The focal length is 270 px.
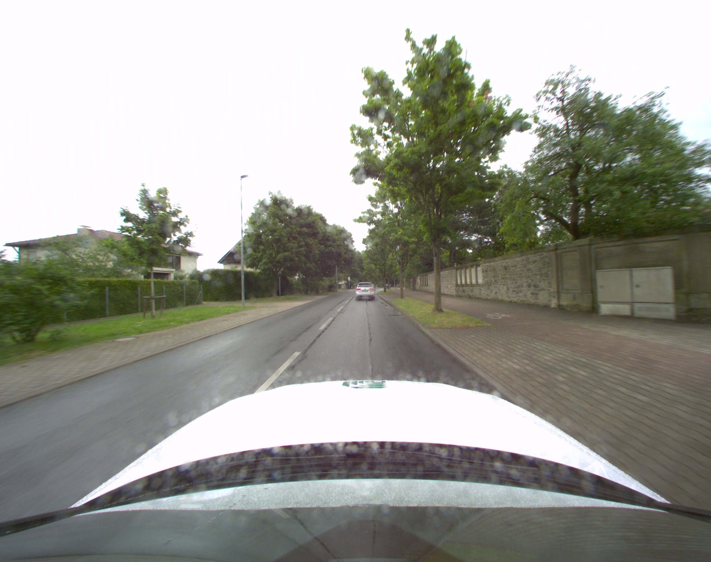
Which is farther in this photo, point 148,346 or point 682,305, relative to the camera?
point 682,305

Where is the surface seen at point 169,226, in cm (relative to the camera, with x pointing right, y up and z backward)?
(-865, 237, -1203)

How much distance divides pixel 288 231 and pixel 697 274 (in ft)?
78.7

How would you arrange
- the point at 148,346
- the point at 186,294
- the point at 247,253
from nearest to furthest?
the point at 148,346, the point at 186,294, the point at 247,253

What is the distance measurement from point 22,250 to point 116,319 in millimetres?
26018

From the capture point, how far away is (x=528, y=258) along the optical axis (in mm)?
11852

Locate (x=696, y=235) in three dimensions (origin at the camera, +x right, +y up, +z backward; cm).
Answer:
(911, 118, -721)

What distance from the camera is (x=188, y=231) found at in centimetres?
1316

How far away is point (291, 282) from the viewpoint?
41.5m

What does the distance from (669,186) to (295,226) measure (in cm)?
2386

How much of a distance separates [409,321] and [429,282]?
66.9 feet

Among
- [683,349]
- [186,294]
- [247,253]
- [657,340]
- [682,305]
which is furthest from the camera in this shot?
[247,253]

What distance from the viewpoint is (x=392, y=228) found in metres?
20.1

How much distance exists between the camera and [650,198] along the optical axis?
7433mm

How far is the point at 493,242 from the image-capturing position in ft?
94.3

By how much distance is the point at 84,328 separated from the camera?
983cm

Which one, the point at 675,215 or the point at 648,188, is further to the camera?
the point at 648,188

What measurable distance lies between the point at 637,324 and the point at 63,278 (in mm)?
15549

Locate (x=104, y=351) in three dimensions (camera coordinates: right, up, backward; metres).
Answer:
(-5.87, -1.64, -6.10)

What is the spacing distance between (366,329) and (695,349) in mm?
6995

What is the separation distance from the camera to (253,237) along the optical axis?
23504mm

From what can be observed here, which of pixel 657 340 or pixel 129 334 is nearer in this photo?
pixel 657 340

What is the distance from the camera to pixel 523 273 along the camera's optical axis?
12223 millimetres
